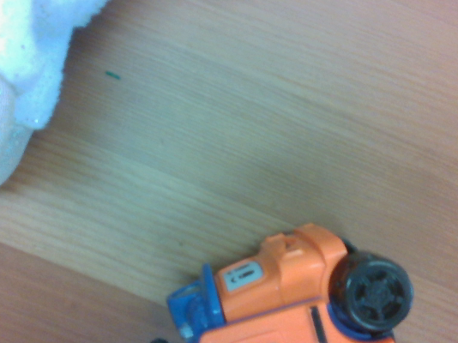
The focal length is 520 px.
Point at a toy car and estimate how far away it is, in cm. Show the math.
Pixel: (312, 306)
Edges: (167, 299), (412, 299)
Span in pixels = 412 - 167 = 245 px
True span ≈ 6.8 cm
Distance = focal length × true span / span in pixels = 520 × 6.8 / 245 = 14.4 cm
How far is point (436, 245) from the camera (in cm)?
17.1
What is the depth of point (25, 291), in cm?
17.0
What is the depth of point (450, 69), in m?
0.171
